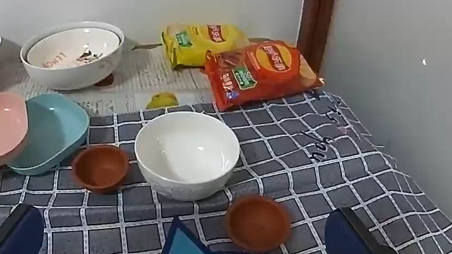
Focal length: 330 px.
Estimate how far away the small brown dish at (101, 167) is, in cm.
42.4
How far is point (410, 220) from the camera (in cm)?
34.4
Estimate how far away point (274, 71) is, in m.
0.542
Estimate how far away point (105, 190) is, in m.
0.381
